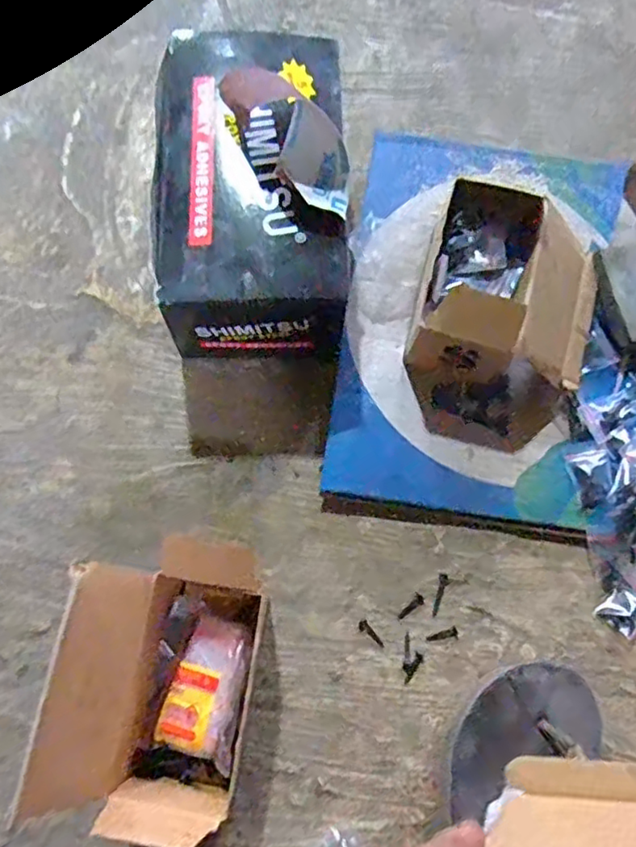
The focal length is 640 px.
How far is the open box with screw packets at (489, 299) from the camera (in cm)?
48.0
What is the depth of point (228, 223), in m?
0.448
